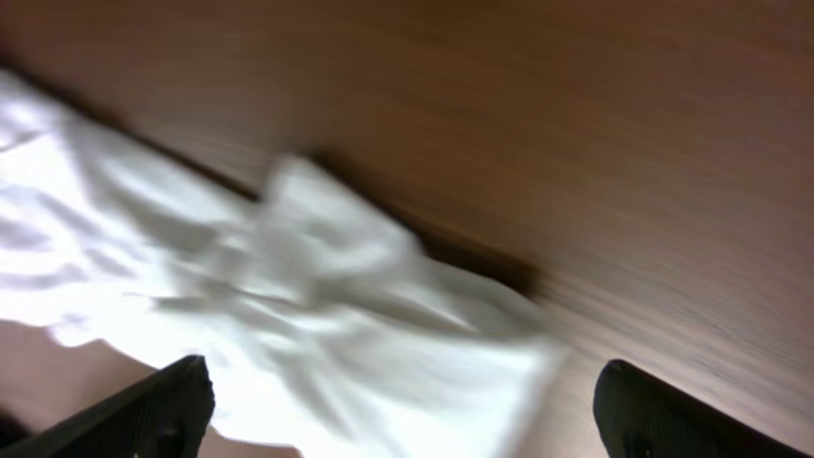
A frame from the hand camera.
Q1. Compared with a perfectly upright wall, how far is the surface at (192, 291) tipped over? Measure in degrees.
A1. 74 degrees.

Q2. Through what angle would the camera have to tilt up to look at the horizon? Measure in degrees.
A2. 67 degrees.

